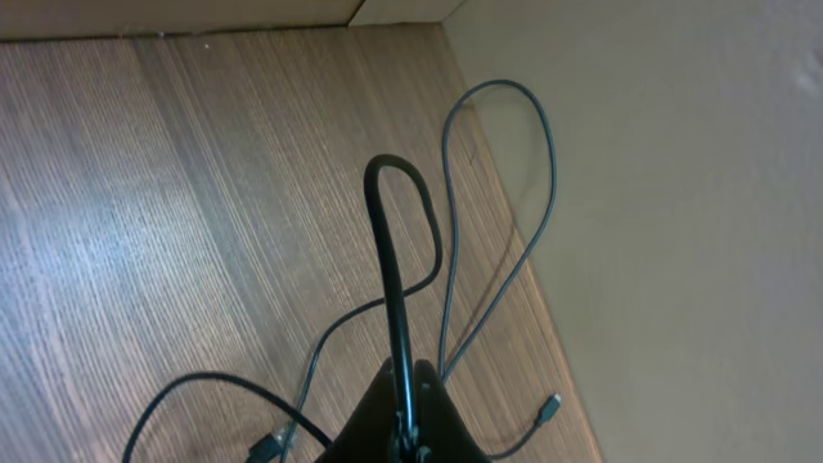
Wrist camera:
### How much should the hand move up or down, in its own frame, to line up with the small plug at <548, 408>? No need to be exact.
down by 265 mm

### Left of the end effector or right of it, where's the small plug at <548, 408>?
right

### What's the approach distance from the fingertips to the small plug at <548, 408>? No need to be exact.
around 221 mm

